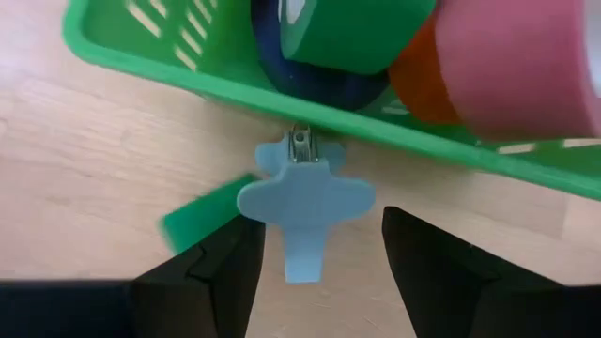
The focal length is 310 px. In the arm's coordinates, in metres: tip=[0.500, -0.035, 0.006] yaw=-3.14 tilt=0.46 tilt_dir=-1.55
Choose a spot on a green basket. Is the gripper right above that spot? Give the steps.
Green basket: pixel (176, 41)
Spot straight below the gripper: (328, 220)
Offset right in the picture ≈ -0.053 m
Offset up in the picture ≈ 0.061 m
Picture right, in the arm's axes = (cos(yaw), sin(yaw)) = (cos(-3.14), sin(-3.14)) = (-1.000, -0.002)
Picture up, in the arm's axes = (-sin(yaw), cos(yaw)) = (0.002, -1.000)
Move = offset right × picture right + offset up × picture up = -0.053 × (-1.000, -0.002) + 0.061 × (0.002, -1.000) = (0.053, -0.061) m
Target = tip + move = (0.500, -0.035) + (0.053, -0.061) = (0.553, -0.096) m
Distance to move = √(0.053² + (-0.061)²) = 0.081 m
Lined up (within 0.02 m)? 0.081 ≥ 0.02, so no
